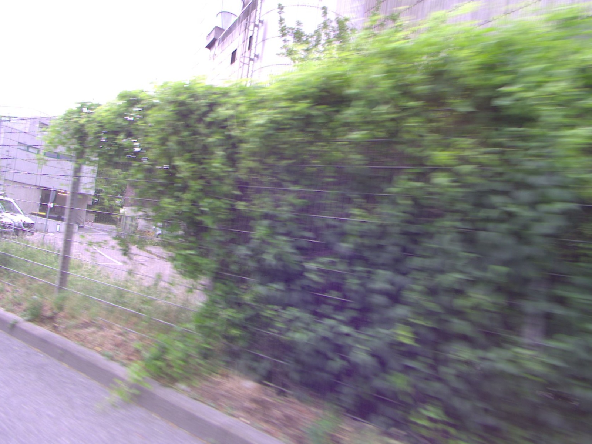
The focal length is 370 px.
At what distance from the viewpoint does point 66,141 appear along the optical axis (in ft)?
15.3

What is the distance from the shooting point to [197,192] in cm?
347

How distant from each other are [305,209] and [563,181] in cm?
180

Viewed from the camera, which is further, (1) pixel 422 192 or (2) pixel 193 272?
(2) pixel 193 272

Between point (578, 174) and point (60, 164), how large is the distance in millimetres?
5514

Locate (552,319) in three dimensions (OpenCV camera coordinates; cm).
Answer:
(150, 55, 220)

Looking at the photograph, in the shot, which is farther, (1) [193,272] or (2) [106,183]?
(2) [106,183]

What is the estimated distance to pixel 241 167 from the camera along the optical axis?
3.28 metres

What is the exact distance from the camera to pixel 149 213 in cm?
396

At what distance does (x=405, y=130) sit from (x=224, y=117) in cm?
161

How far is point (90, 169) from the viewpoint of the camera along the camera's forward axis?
15.1ft

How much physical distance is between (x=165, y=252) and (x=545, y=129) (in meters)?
3.14

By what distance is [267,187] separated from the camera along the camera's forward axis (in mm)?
3322

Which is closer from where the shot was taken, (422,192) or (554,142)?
(554,142)

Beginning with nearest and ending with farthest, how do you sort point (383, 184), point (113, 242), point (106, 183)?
point (383, 184) < point (113, 242) < point (106, 183)

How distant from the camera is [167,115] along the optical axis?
3345 mm

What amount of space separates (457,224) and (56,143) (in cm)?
505

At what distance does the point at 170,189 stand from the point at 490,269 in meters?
2.83

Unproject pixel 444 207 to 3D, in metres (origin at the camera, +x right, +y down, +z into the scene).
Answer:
(0.99, -0.09, 2.50)

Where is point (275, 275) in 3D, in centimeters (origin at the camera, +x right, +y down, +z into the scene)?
(-18, 43, 305)

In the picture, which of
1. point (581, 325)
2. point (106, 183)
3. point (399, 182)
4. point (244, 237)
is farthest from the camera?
point (106, 183)

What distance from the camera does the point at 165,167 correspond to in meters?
3.86

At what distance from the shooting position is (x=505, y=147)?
244cm
